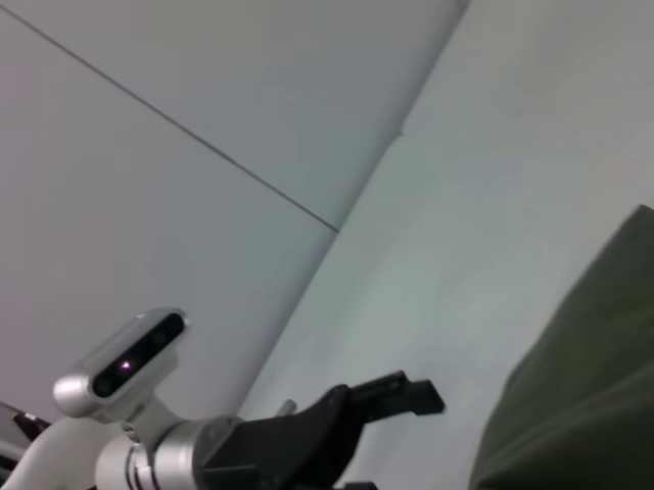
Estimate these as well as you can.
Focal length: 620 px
Input: Could you figure out which of the spot at pixel (64, 165) and the spot at pixel (626, 88) is farther away?
Output: the spot at pixel (64, 165)
Input: Estimate the distance from the camera to the spot at pixel (35, 147). I need it in inches.
Output: around 28.7 in
Input: Is the spot at pixel (550, 205) nearer than 30 in to the camera or not? Return a boolean.
Output: true
Input: Is the spot at pixel (318, 129) or the spot at pixel (52, 46) the nearer one?
Output: the spot at pixel (52, 46)
Input: What's the z-distance of the spot at pixel (470, 59) from the camera (inches)?
Output: around 31.8 in
Input: How far do you reckon the spot at pixel (626, 88) is from the spot at pixel (35, 147) (inches)?
Output: around 24.7 in
